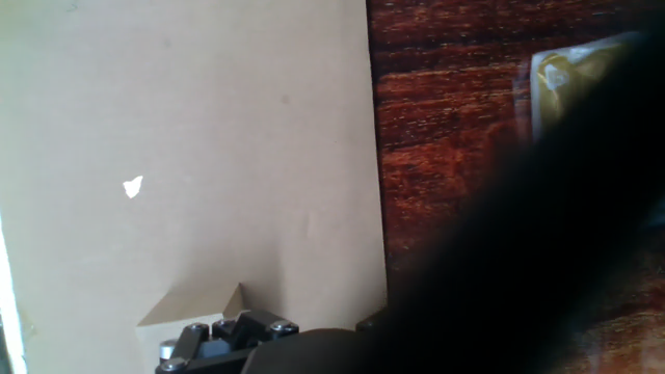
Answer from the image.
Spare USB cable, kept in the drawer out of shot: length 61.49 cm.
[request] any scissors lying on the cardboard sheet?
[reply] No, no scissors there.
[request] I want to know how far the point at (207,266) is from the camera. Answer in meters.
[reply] about 0.365m
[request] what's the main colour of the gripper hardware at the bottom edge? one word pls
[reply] Black
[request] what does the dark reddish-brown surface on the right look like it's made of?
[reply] It looks like wood, or a wood-grain finish.
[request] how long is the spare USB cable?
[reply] The spare USB cable is 61.49 cm long.
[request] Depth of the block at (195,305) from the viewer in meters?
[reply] about 0.329m
